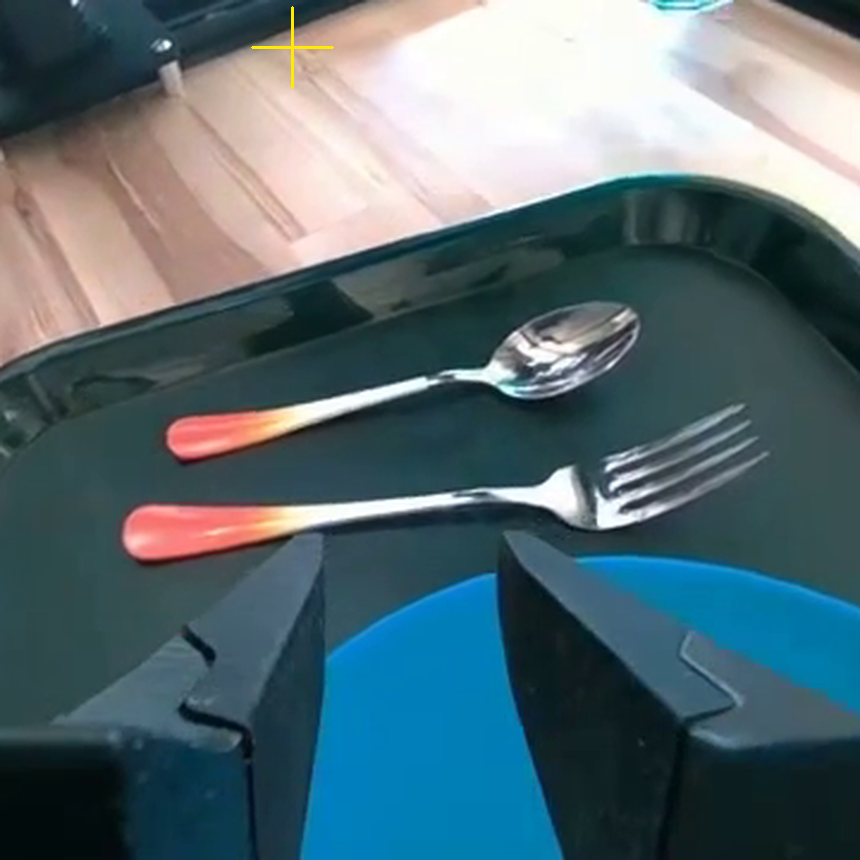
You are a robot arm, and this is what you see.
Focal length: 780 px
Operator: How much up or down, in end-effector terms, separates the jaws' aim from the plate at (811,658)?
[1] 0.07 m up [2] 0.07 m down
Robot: [2] 0.07 m down
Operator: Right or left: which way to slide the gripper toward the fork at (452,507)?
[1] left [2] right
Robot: [2] right
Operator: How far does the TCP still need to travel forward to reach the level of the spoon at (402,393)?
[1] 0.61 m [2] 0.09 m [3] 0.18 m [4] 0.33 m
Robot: [3] 0.18 m
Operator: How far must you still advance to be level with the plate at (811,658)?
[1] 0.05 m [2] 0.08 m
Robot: [2] 0.08 m
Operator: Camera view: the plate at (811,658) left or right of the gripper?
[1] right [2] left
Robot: [1] right
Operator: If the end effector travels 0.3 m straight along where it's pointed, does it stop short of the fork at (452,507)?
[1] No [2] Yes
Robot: [1] No
